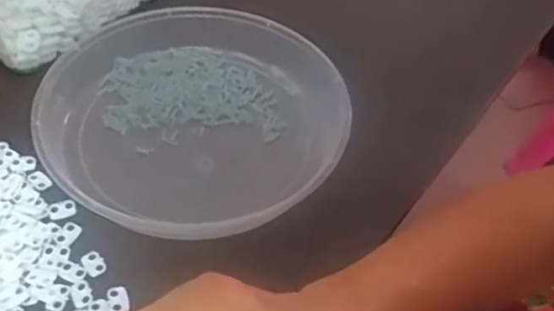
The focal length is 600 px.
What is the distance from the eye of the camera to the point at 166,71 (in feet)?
1.714

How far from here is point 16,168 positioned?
441 mm

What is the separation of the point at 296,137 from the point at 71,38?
22.8cm

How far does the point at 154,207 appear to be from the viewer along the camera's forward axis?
429 millimetres

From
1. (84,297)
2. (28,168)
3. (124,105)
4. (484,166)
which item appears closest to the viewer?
(84,297)

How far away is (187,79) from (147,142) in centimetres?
7.9

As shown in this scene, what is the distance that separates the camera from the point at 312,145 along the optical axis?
463 mm

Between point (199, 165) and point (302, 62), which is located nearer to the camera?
point (199, 165)

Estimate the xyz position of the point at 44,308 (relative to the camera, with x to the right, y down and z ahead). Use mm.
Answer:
(-147, 96, 372)

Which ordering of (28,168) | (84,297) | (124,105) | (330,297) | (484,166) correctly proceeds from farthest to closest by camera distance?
1. (484,166)
2. (124,105)
3. (28,168)
4. (84,297)
5. (330,297)

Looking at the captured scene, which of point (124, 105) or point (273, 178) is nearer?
point (273, 178)

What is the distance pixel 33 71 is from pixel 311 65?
0.803 feet

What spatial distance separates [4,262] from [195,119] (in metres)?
0.182

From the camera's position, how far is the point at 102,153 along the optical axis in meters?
0.452

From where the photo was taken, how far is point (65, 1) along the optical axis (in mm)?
529

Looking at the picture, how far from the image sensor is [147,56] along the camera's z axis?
0.530 metres

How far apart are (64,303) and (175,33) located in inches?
10.40

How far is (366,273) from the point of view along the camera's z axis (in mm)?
318

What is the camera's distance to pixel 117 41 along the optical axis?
1.705ft

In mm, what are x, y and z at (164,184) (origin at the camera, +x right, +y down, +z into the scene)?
(-84, 22, 444)

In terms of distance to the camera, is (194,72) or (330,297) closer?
(330,297)

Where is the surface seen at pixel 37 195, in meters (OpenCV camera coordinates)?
(-0.174, 0.029, 0.427)

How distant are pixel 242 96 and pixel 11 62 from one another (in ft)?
0.661
